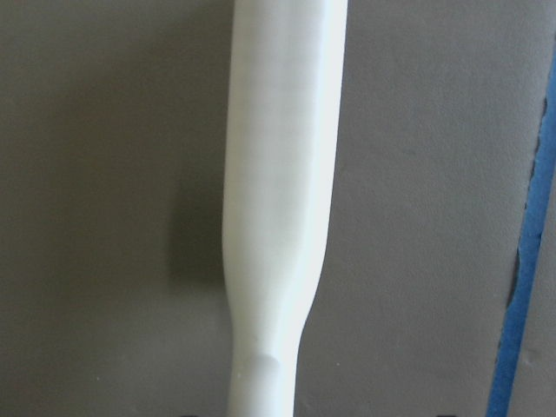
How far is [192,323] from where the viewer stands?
206 mm

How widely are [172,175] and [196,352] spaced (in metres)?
0.091

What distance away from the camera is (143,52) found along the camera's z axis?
19.8cm

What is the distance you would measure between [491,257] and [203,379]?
0.156 m

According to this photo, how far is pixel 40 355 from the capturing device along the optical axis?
0.698 ft

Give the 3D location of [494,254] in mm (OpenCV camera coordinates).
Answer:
(104, 23, 194)

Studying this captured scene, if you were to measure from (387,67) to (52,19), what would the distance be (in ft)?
0.546

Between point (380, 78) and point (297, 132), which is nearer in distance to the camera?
point (297, 132)

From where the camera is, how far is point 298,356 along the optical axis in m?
0.204

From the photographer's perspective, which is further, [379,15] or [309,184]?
[379,15]

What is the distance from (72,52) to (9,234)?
100 millimetres

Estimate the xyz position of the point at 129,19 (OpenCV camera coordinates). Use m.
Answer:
(-0.073, -0.092, 0.197)

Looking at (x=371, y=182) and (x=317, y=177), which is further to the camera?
(x=371, y=182)

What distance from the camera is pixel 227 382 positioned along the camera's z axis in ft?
0.679

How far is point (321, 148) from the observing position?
0.142 meters

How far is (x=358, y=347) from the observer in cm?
20.1

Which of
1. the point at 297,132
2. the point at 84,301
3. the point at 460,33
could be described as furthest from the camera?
the point at 84,301

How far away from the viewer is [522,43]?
0.186 meters

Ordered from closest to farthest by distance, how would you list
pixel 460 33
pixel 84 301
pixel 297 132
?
pixel 297 132 → pixel 460 33 → pixel 84 301

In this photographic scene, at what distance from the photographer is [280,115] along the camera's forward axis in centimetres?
13.8

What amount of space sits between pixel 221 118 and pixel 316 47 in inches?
2.88

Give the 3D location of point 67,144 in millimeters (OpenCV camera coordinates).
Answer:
(-108, -32, 204)

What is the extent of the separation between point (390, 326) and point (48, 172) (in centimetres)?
19.0
